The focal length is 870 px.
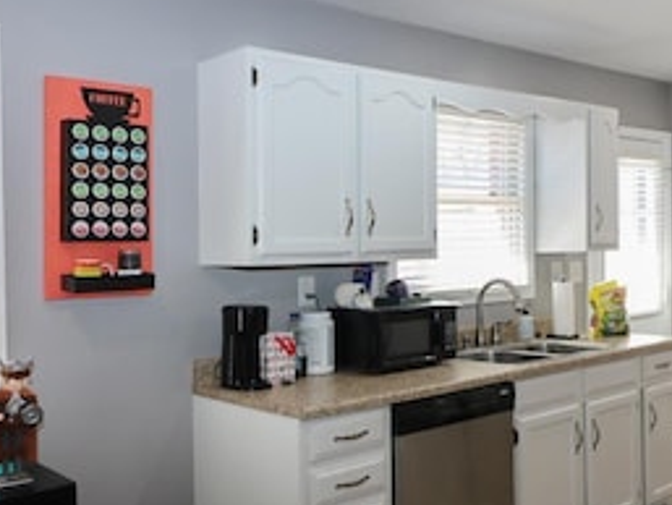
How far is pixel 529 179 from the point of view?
4.71m

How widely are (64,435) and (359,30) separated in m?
2.25

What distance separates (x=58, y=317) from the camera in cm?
307

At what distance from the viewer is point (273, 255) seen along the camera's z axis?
3270 millimetres

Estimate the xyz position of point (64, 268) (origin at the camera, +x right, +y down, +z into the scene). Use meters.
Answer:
(-0.95, 0.06, 3.09)

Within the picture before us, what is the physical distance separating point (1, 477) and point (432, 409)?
1.53m

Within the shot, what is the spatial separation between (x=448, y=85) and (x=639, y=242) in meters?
2.52

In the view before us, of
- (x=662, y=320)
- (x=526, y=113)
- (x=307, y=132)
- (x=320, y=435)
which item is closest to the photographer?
(x=320, y=435)

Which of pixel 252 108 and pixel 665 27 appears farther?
pixel 665 27

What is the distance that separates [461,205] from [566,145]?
0.68 metres

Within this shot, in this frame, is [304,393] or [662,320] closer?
[304,393]

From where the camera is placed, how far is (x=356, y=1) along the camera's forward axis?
13.0 ft

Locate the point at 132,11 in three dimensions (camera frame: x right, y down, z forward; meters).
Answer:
(-0.75, -0.87, 3.37)

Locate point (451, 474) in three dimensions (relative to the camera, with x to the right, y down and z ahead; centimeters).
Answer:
(44, 86, 329)

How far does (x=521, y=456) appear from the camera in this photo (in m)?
3.60

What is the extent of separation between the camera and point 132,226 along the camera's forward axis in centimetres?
325

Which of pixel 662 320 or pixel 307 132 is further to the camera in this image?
pixel 662 320

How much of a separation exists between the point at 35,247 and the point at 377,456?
1.40 m

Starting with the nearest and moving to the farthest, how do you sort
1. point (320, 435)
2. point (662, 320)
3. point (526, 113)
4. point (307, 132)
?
1. point (320, 435)
2. point (307, 132)
3. point (526, 113)
4. point (662, 320)

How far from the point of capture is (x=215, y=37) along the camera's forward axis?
3.59m

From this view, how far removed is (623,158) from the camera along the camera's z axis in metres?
5.76

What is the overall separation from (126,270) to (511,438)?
65.8 inches

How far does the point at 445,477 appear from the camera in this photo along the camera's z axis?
3273mm
